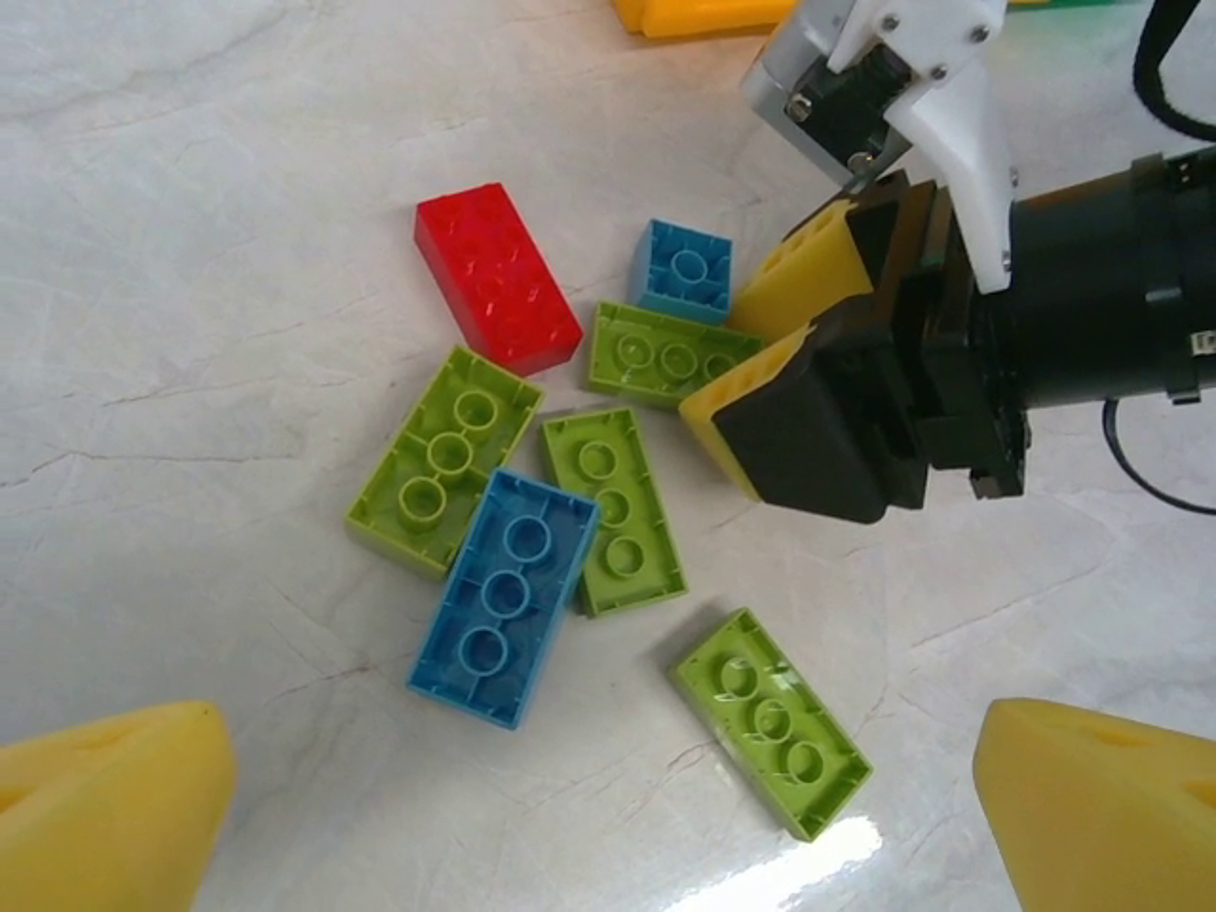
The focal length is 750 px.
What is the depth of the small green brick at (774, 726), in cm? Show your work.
Physical size ≈ 6.2 cm
Opposite edges: (707, 640), (839, 810)
Size in the image = √((839 - 707)² + (810 - 640)²) = 215 px
Distance from the camera = focal length × physical size / size in the image = 750 × 6.2 / 215 = 21.6 cm
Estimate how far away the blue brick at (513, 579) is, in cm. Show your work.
Physical size ≈ 6.4 cm
Opposite edges: (461, 707), (551, 487)
Size in the image = √((551 - 461)² + (707 - 487)²) = 238 px
Distance from the camera = focal length × physical size / size in the image = 750 × 6.4 / 238 = 20.2 cm
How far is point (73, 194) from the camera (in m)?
0.23
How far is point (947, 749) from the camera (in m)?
0.25
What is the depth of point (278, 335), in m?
0.24
